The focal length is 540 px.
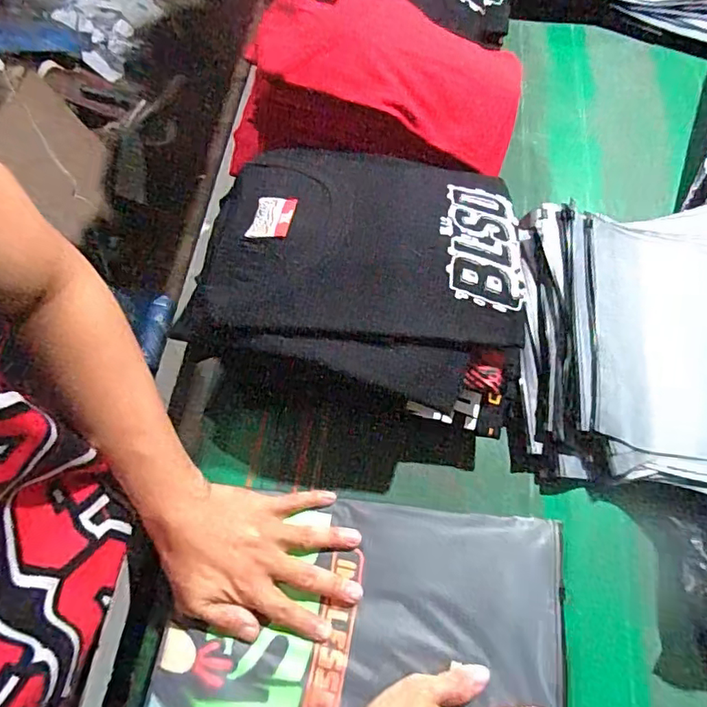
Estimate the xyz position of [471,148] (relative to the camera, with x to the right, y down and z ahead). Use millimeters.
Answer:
(129, -226, 561)

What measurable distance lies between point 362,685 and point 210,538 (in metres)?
0.17

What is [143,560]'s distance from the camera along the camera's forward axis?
1.606ft

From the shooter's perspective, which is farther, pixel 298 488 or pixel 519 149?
pixel 519 149

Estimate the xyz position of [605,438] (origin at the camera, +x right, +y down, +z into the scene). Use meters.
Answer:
(0.246, 0.079, 0.521)

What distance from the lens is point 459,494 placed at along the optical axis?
546 mm

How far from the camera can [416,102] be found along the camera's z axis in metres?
0.54

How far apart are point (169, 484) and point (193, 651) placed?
13.9cm

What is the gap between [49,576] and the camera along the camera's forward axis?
394 millimetres

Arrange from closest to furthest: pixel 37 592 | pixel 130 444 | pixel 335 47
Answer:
pixel 37 592 → pixel 130 444 → pixel 335 47

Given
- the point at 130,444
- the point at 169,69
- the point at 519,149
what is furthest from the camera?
the point at 169,69

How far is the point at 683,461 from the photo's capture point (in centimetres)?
54.2

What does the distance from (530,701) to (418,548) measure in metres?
0.15

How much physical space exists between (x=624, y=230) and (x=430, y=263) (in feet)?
0.99

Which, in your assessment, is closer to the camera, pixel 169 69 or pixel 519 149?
pixel 519 149

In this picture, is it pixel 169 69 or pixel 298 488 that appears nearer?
pixel 298 488

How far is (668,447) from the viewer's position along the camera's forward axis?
1.791ft

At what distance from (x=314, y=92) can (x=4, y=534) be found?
453 millimetres

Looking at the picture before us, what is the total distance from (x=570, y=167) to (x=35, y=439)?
0.79 meters

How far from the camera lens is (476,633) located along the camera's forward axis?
1.586ft

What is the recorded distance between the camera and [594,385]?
21.34 inches

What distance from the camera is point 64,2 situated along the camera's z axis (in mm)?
1780

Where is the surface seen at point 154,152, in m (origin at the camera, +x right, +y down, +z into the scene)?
(-0.654, -0.679, 1.764)
